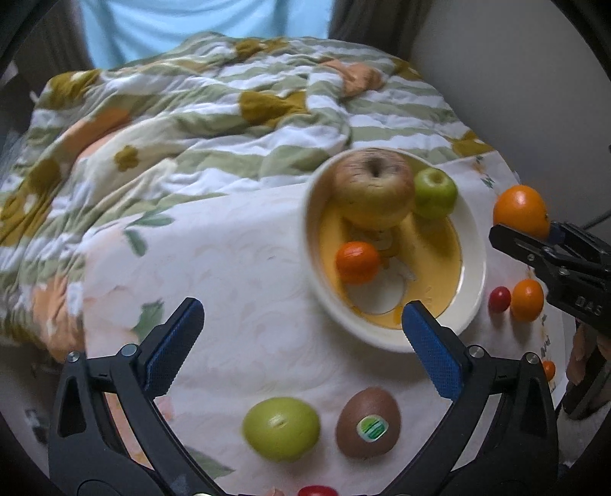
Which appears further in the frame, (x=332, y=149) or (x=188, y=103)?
(x=188, y=103)

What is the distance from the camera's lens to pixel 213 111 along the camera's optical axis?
0.482m

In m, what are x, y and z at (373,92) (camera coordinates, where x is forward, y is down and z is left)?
(0.657, -0.468, -0.229)

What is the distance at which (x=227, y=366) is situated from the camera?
0.160 metres

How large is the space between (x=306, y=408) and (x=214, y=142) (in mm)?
530

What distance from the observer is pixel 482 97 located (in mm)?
629

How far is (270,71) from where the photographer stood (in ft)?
2.091

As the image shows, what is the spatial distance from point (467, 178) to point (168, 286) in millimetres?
407

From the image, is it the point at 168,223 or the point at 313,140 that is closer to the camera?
the point at 168,223

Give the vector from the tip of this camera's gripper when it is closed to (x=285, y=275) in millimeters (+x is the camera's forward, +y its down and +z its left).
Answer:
(67, 1, 15)

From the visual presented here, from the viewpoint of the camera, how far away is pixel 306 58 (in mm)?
661

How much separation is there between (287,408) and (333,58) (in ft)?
3.000

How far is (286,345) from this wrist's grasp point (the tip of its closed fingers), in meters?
0.071

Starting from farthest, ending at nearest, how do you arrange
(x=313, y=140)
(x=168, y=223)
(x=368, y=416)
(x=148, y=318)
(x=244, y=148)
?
1. (x=244, y=148)
2. (x=313, y=140)
3. (x=168, y=223)
4. (x=148, y=318)
5. (x=368, y=416)

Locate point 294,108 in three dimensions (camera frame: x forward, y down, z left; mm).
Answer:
(503, -297, 24)

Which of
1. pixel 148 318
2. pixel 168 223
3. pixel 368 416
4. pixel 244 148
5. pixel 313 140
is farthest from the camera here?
pixel 244 148

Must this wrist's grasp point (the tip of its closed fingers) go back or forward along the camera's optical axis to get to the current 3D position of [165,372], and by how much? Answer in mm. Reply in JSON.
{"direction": "back", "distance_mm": 66}

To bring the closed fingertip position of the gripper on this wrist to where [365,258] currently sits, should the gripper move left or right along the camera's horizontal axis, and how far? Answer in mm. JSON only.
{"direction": "right", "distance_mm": 46}

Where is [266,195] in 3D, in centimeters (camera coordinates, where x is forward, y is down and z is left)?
(23.9, -3.9, 3.9)

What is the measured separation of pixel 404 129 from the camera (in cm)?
57.5

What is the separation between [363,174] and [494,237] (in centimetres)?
11.1

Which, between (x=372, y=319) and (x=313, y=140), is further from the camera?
(x=313, y=140)

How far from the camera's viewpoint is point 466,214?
21.5 cm

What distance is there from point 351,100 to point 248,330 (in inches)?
26.81

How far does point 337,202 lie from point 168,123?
0.489 meters

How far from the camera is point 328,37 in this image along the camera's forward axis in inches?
38.01

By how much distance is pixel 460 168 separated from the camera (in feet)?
0.989
